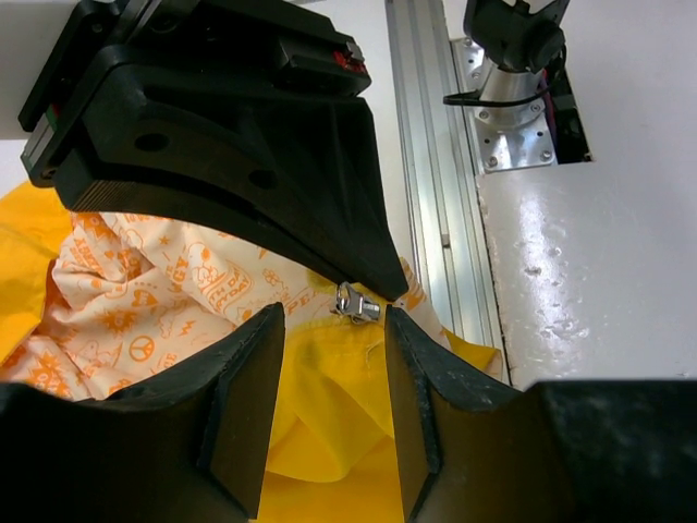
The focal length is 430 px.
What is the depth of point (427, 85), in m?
0.549
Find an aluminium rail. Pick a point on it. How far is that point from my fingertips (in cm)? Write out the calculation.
Where the fingertips would meet: pixel (333, 315), depth ≈ 14.9 cm
Aluminium rail: pixel (430, 163), depth ≈ 51.2 cm
Ahead = object depth - fingertip depth = 51.2 - 14.9 = 36.3 cm
Right of the fingertips ≈ 10.0 cm
Down from the fingertips ≈ -13.6 cm
Total distance = √(ahead² + right² + down²) = √(36.3² + 10.0² + (-13.6)²) = 40.0 cm
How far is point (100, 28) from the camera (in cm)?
9.5
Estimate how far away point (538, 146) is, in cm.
49.2
